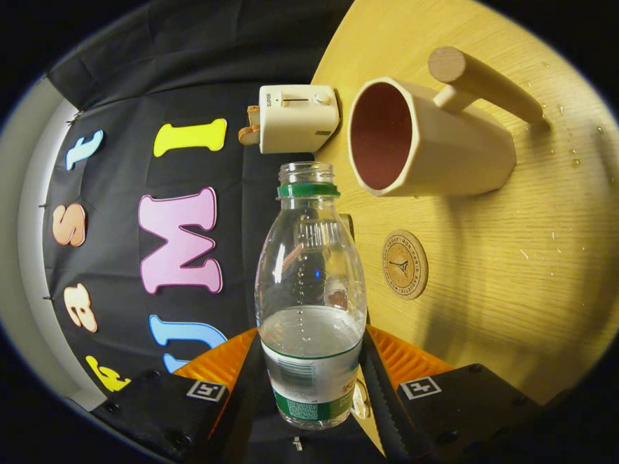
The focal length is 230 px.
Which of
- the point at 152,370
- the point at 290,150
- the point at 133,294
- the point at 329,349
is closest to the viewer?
the point at 152,370

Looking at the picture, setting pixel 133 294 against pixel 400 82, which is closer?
pixel 400 82

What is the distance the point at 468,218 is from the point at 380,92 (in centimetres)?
14.9

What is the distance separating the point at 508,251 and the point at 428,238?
0.342ft

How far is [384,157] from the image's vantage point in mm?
138

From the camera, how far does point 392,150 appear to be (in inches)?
5.43

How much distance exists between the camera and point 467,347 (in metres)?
0.161

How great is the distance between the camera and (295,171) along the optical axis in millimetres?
110

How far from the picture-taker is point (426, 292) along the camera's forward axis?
0.235 m

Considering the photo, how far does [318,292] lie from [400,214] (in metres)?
0.223

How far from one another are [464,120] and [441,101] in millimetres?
19

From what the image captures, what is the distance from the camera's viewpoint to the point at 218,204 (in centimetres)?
65.7

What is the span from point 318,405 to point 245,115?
2.970 ft

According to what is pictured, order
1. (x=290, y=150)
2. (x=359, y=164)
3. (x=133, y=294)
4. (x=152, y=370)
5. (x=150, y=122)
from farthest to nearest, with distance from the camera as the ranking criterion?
(x=150, y=122), (x=133, y=294), (x=290, y=150), (x=359, y=164), (x=152, y=370)

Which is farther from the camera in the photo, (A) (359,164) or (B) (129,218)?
(B) (129,218)

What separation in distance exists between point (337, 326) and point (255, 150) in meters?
0.724

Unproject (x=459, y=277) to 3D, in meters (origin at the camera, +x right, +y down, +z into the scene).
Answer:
(0.147, 0.051, 0.186)

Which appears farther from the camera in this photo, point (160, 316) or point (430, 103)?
point (160, 316)

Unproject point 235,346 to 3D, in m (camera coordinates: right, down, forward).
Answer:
(-0.043, 0.074, 0.111)

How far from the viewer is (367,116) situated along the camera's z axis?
0.128 meters

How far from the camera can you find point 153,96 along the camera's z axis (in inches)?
27.17

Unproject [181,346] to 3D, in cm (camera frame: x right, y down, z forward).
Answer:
(-42.6, 43.0, 58.0)

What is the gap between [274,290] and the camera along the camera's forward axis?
0.104 metres
